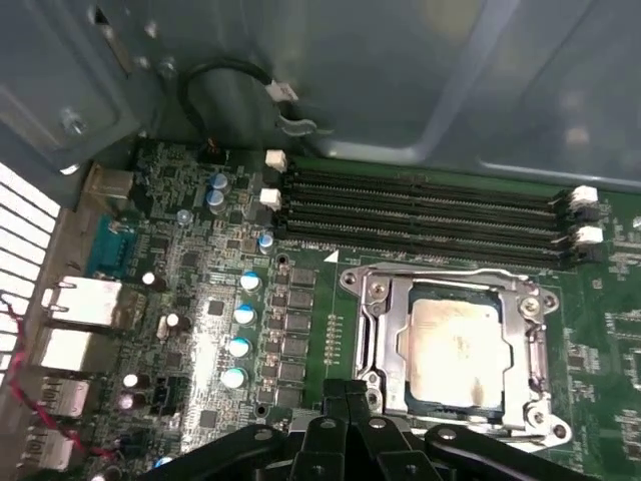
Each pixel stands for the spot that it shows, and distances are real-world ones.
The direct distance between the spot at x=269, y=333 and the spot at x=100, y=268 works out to 80 mm.
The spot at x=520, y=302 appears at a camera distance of 179 mm.
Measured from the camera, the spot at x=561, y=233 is 189 mm away.
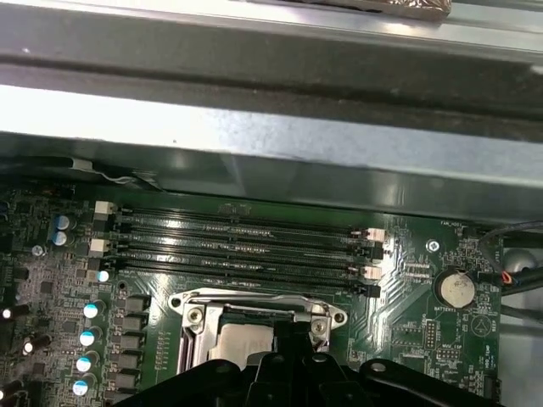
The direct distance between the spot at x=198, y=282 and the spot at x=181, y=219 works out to 38 mm.
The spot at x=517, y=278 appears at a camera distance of 207 mm.
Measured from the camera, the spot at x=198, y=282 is 193 mm away.
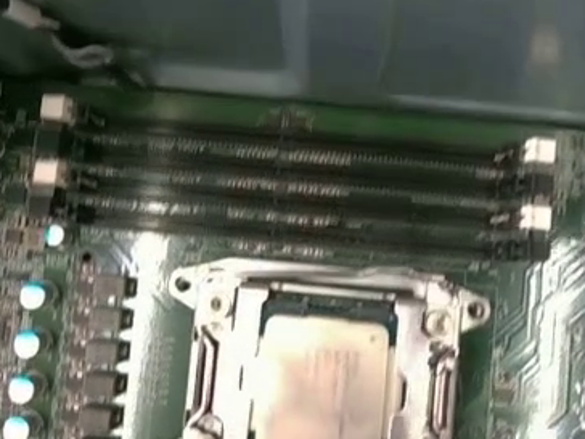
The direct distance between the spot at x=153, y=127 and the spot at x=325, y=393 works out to 101 mm.
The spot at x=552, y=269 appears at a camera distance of 202 mm.
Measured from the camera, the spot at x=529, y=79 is 180 mm away.
